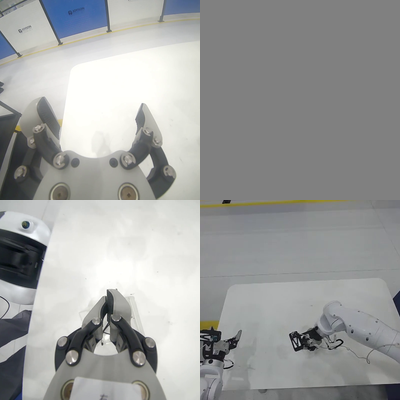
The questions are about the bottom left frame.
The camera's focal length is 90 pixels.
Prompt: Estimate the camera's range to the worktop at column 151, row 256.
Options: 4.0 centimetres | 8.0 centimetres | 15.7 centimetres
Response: 15.7 centimetres

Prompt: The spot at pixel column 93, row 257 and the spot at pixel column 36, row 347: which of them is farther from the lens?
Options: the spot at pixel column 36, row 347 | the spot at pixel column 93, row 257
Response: the spot at pixel column 36, row 347

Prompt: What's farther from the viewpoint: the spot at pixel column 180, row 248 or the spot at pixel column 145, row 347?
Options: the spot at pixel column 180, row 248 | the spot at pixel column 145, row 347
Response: the spot at pixel column 180, row 248

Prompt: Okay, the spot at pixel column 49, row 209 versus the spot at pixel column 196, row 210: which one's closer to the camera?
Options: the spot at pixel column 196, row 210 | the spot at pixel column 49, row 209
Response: the spot at pixel column 196, row 210

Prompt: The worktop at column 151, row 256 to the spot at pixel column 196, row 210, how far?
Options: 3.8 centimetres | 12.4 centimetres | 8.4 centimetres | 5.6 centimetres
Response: 12.4 centimetres

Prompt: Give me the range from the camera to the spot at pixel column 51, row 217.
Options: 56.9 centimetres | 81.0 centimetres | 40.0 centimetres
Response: 81.0 centimetres

